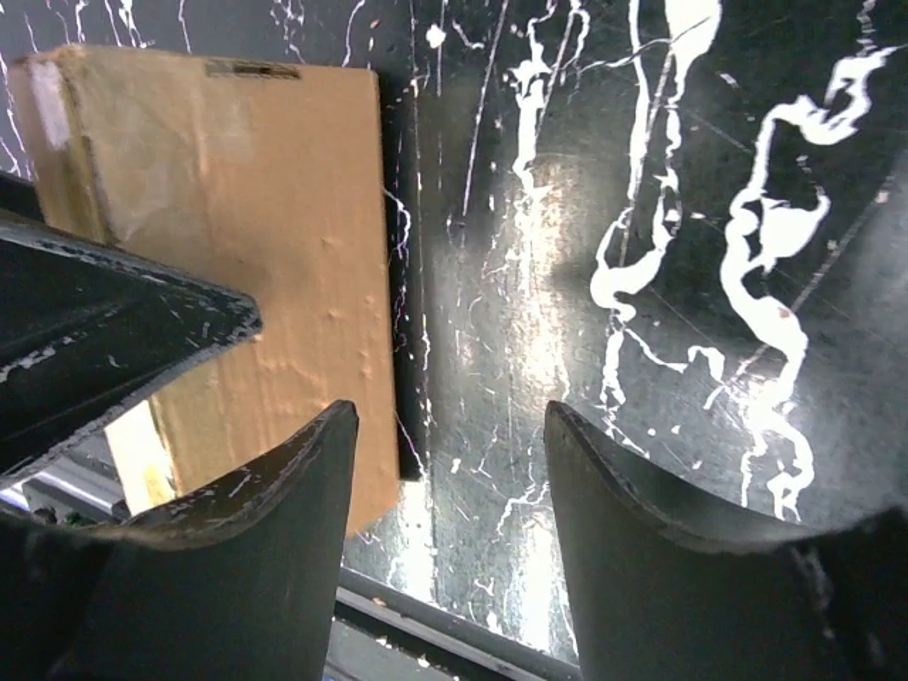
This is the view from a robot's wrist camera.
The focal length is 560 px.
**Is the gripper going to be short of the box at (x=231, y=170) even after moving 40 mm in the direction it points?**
Yes.

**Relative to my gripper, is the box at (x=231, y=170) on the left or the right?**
Left.

